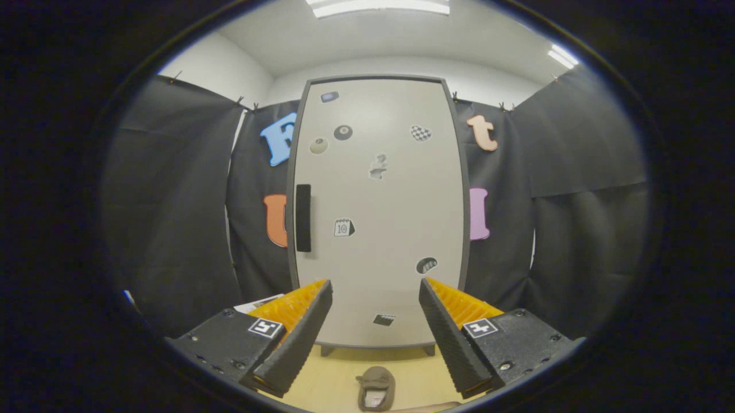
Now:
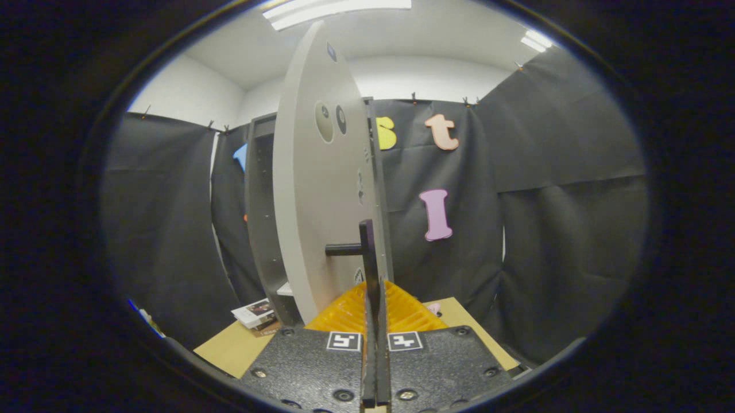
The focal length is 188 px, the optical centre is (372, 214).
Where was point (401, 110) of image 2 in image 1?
hidden
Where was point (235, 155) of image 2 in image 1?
[263, 133]
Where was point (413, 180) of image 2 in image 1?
hidden
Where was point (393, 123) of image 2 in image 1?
hidden
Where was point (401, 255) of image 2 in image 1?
hidden
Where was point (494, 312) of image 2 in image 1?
hidden
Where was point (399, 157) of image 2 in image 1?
hidden
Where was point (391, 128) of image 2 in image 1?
hidden
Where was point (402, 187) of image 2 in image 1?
hidden
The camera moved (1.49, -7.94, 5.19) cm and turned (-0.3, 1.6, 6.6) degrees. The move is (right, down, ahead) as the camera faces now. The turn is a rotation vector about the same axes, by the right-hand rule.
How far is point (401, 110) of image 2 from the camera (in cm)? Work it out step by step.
In image 1: hidden, so can't triangulate
Depth ≈ 95.5 cm
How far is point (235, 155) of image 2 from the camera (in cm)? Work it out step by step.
In image 1: (263, 133)
Lens distortion: too large to triangulate
Depth ≈ 89.6 cm
